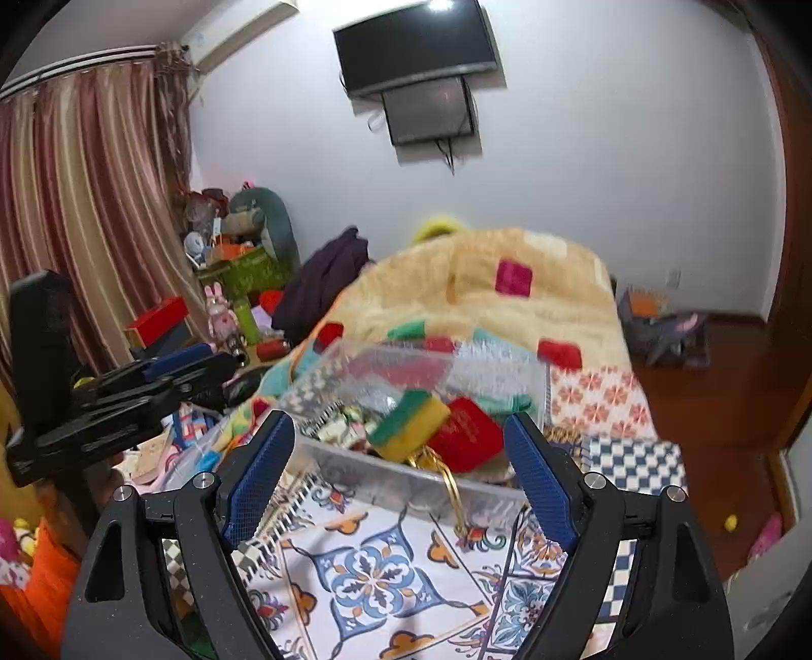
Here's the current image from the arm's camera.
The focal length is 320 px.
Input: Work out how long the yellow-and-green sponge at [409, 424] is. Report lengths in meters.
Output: 0.067
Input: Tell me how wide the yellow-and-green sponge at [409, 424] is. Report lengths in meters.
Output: 0.039
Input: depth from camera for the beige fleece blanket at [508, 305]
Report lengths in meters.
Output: 0.642
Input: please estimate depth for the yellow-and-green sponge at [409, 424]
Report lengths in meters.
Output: 0.245
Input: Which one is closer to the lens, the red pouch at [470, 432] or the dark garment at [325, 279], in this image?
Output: red pouch
